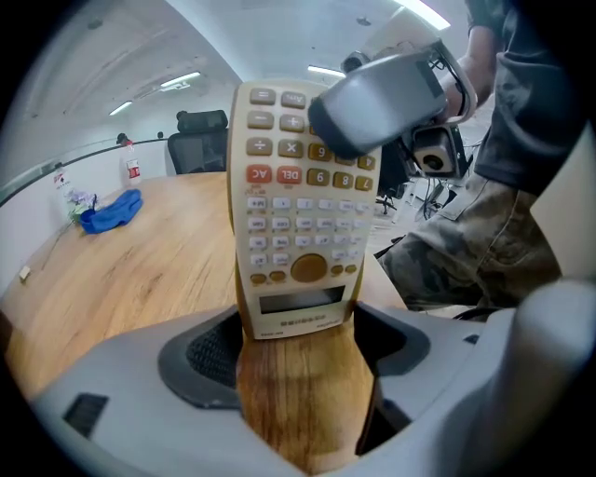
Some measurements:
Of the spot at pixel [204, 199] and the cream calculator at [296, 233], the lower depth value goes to the cream calculator at [296, 233].
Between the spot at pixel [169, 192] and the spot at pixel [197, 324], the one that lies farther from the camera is the spot at pixel [169, 192].
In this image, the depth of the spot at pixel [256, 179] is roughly 2.1 inches.
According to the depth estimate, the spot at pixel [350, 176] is 2.5 inches from the camera.
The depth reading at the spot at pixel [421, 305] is 7.5 inches.
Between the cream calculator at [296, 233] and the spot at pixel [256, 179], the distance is 1.2 inches.
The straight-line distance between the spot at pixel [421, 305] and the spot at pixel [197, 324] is 12.7 inches.
